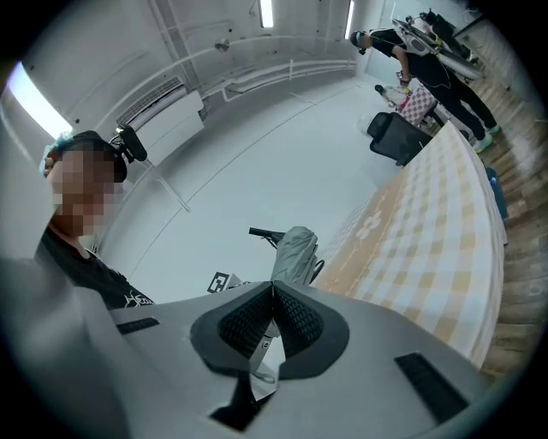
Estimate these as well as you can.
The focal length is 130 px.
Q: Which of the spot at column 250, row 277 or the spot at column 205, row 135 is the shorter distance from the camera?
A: spot at column 250, row 277
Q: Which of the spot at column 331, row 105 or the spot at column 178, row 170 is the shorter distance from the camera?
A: spot at column 178, row 170
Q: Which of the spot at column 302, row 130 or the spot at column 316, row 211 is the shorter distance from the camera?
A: spot at column 316, row 211
